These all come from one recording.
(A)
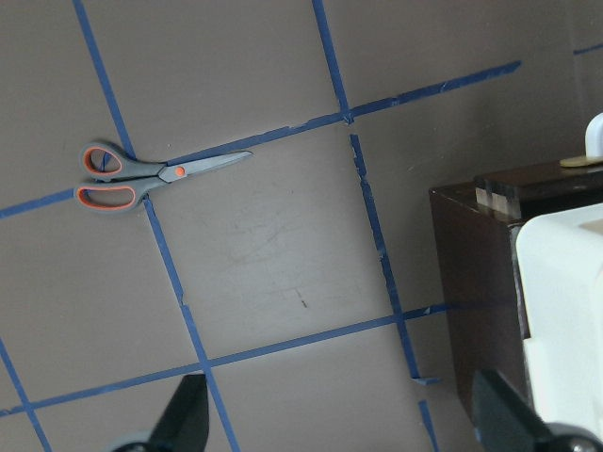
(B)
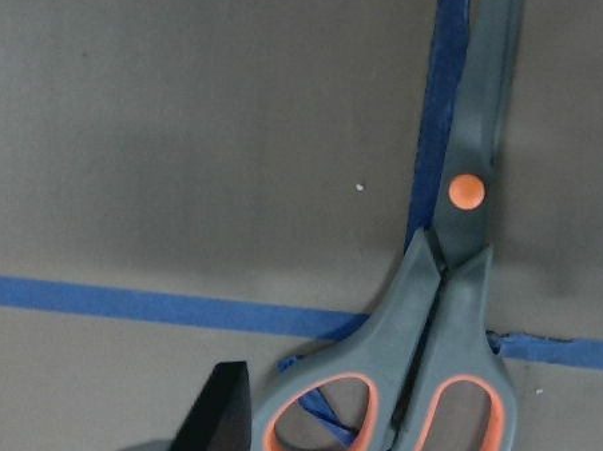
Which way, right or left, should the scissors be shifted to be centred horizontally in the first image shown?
right
